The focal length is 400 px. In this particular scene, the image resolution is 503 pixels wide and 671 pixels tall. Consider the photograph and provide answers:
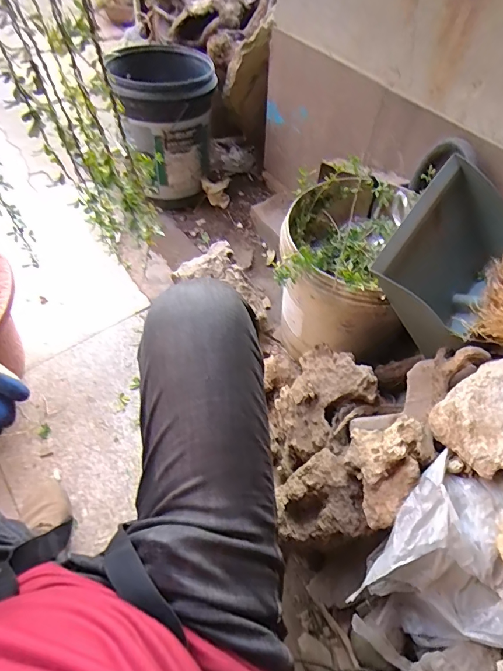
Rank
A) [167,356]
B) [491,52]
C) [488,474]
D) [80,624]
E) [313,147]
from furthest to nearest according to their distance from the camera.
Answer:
[313,147], [491,52], [488,474], [167,356], [80,624]

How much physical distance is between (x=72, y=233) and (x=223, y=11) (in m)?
0.738

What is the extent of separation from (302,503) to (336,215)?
0.565 m

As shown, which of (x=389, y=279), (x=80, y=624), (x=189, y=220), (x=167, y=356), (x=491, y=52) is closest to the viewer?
(x=80, y=624)

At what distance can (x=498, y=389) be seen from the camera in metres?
0.524

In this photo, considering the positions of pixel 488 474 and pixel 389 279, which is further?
pixel 389 279

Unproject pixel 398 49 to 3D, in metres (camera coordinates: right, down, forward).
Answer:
(0.276, -0.539, 0.758)

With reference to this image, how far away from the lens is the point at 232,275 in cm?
92.9

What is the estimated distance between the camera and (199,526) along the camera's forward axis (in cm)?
38.7

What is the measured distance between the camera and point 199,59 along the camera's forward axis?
1.097 metres

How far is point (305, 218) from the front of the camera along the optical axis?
0.776 metres

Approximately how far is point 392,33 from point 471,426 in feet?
2.376

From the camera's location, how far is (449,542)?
472 mm

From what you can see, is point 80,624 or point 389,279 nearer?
point 80,624

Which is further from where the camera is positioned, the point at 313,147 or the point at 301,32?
the point at 313,147

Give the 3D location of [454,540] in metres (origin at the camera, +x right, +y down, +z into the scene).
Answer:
(0.239, 0.241, 0.473)

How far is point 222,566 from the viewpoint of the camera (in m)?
0.382

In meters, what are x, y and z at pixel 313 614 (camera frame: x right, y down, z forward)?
(0.102, 0.465, 0.671)

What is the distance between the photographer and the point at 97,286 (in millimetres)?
1055

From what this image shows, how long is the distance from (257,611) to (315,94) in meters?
1.029

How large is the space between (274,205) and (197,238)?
26.1 centimetres

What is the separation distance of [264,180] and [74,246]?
654 millimetres

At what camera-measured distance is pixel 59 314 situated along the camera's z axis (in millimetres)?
1102
